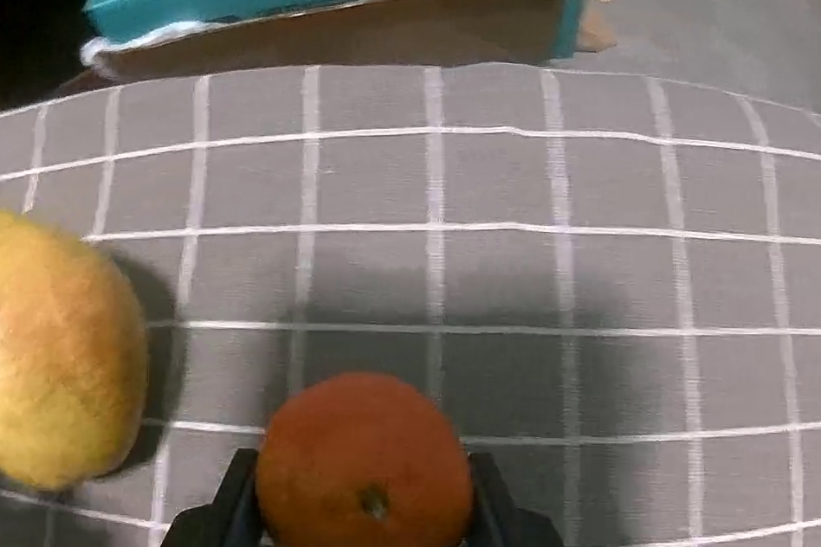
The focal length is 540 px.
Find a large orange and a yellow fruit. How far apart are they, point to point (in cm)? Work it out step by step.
Large orange: pixel (362, 485), depth ≈ 8.6 cm
Yellow fruit: pixel (35, 341), depth ≈ 11.3 cm
Offset across the image ≈ 8.3 cm
Depth offset = 11.3 - 8.6 = 2.7 cm
Distance = √(offset across the image² + depth offset²) = √(8.3² + 2.7²) = 8.7 cm
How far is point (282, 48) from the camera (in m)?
0.329
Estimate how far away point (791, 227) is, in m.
0.139
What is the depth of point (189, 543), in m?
0.081
